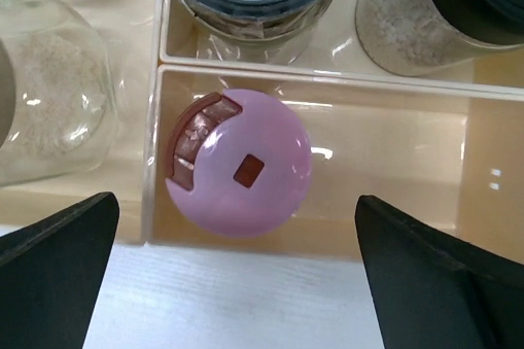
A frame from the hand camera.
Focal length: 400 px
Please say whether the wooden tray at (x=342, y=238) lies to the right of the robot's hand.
Yes.

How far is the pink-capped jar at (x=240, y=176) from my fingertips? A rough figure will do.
Estimated at 3 cm.

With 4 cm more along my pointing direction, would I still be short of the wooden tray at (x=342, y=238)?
No.

